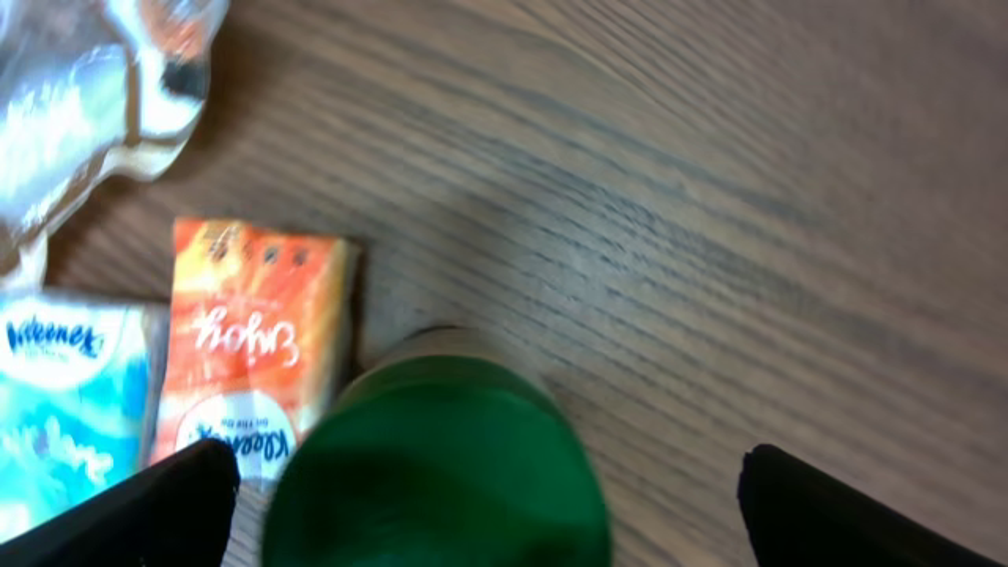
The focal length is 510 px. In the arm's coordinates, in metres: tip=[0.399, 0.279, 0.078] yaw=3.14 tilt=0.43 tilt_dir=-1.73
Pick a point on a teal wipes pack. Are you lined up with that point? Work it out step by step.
Teal wipes pack: at (82, 345)
Spot straight below the gripper: (498, 469)
Offset right in the picture ≈ -0.114 m
Offset up in the picture ≈ 0.016 m
Picture right, in the arm's axes = (cos(yaw), sin(yaw)) = (cos(3.14), sin(3.14)) = (-1.000, 0.002)
Picture up, in the arm's axes = (-sin(yaw), cos(yaw)) = (-0.002, -1.000)
Move = offset right × picture right + offset up × picture up = -0.114 × (-1.000, 0.002) + 0.016 × (-0.002, -1.000) = (0.114, -0.016) m
New position = tip + move = (0.399, 0.279) + (0.114, -0.016) = (0.513, 0.263) m
Distance to move = √(0.114² + (-0.016)²) = 0.115 m
Lined up (within 0.02 m)? 0.115 ≥ 0.02, so no
